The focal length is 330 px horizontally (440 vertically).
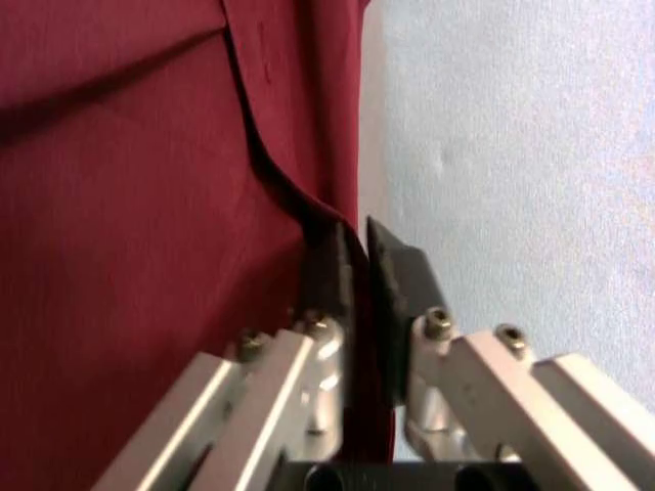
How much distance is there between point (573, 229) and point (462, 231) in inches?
4.20

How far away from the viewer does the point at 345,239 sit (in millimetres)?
132

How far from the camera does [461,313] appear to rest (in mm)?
382

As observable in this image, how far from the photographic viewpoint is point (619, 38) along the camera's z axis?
320mm

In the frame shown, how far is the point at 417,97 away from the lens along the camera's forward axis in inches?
15.75

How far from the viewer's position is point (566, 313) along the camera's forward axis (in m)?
0.34

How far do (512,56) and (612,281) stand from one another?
0.658 ft

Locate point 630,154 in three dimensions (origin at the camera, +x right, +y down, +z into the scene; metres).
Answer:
(0.298, -0.068, 0.320)

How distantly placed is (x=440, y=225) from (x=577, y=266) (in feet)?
0.45

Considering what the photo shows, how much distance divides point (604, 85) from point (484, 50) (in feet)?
0.38

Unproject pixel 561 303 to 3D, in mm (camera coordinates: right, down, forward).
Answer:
(247, 43, 344)

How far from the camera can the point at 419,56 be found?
398mm

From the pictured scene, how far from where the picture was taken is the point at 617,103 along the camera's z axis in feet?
1.06

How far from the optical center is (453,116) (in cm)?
38.2

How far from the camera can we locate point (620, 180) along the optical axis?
1.059ft

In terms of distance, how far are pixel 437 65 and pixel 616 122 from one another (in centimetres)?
18.1

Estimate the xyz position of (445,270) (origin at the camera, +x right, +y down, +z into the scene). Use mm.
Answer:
(142, 20, 389)

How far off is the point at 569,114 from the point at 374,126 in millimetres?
203
